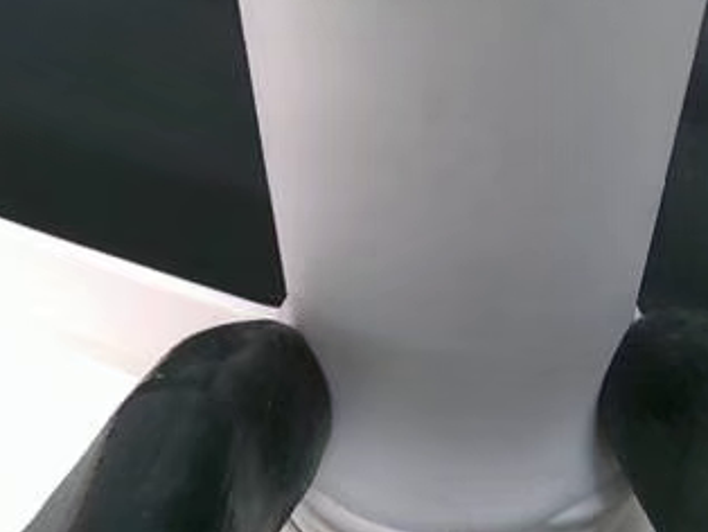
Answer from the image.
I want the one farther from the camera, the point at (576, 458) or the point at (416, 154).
point at (576, 458)
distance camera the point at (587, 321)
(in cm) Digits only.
8.7
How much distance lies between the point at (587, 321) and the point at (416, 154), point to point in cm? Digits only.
2.5
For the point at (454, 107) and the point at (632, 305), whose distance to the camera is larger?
point at (632, 305)
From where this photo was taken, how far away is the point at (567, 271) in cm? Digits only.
8.3
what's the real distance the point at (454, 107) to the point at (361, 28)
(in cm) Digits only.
0.9
